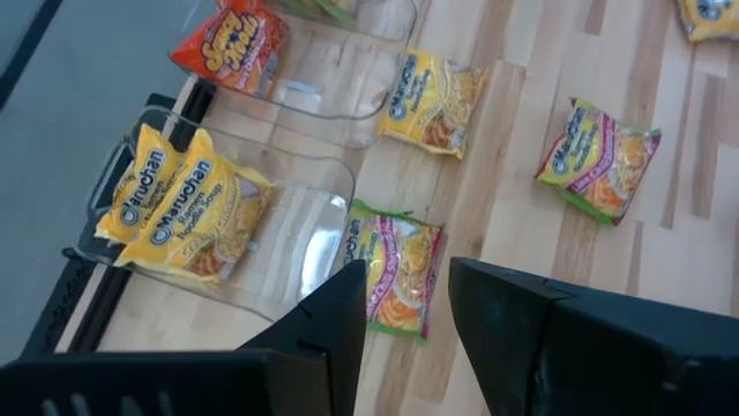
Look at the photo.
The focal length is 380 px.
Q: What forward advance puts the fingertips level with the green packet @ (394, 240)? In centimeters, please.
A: 30 centimeters
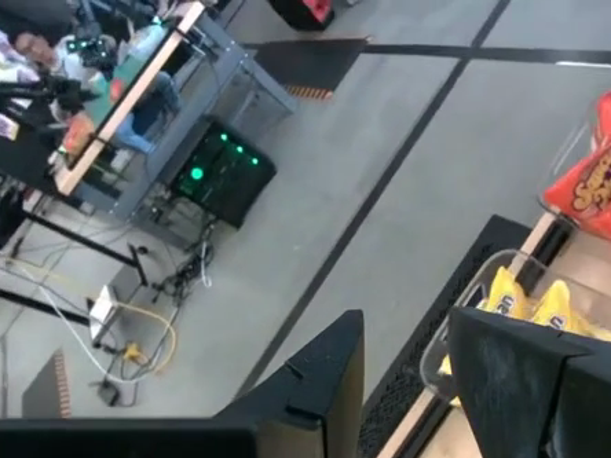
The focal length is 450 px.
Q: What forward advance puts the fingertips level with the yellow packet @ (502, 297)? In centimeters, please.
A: 31 centimeters
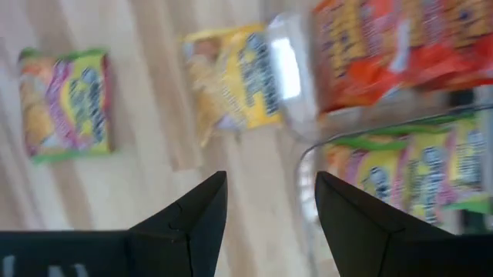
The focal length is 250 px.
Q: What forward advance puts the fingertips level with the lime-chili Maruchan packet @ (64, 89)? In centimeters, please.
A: 21 centimeters
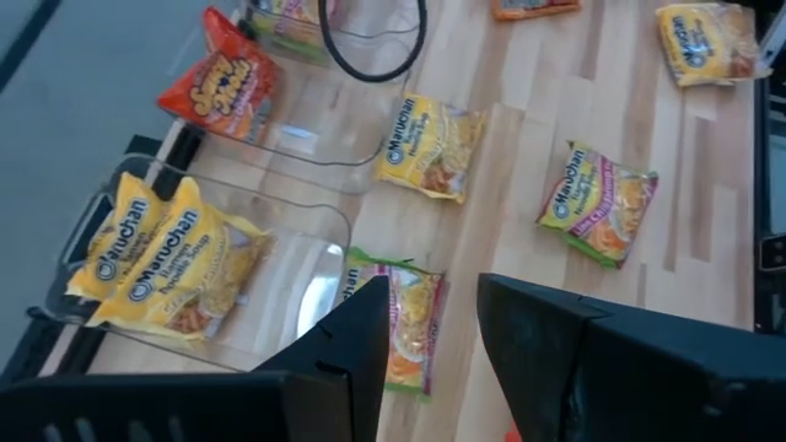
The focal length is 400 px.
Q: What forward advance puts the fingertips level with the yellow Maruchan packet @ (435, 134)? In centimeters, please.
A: 40 centimeters
